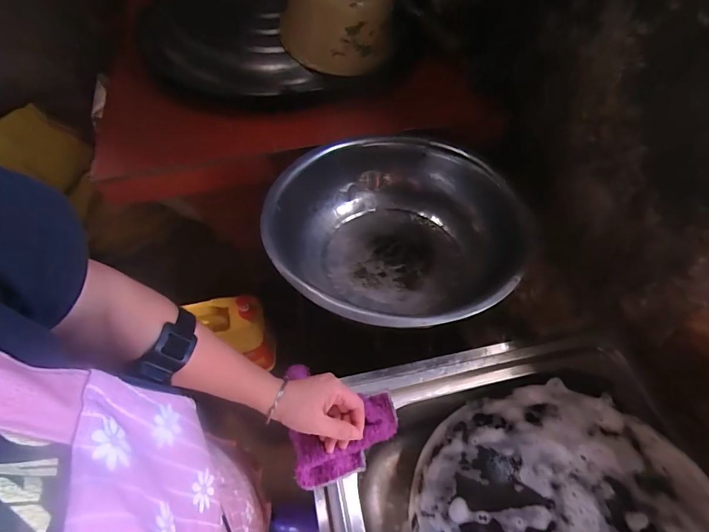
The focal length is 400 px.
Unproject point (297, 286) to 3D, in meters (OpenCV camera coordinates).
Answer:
(-0.077, 0.028, 0.530)

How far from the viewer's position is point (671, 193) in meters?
0.534

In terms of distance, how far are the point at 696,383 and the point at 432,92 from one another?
2.146 ft

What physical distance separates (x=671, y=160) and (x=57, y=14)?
1.592 meters

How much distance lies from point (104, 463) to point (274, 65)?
75.2cm

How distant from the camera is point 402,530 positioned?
620mm

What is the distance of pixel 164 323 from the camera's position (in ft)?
1.232

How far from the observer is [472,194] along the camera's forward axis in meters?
0.729

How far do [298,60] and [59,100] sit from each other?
112.8 cm

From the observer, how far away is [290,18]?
29.41 inches

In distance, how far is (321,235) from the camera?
73.2 cm

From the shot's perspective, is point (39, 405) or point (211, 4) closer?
point (39, 405)

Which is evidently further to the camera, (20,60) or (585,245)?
(20,60)

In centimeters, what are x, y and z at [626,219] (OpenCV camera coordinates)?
(40.2, -6.9, 58.5)

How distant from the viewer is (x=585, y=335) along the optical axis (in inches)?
22.04

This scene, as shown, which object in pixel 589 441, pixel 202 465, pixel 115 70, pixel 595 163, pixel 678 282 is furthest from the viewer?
pixel 115 70

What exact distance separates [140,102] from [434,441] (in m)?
1.422

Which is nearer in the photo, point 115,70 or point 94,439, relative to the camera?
point 94,439

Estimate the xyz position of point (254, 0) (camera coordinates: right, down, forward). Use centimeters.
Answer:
(-20.0, -53.0, 79.0)

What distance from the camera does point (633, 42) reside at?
514mm

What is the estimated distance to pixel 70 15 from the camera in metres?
1.177

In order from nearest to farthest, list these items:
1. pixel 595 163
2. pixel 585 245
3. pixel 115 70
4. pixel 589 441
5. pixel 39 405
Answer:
pixel 39 405 → pixel 589 441 → pixel 595 163 → pixel 585 245 → pixel 115 70

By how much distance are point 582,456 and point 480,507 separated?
0.436ft
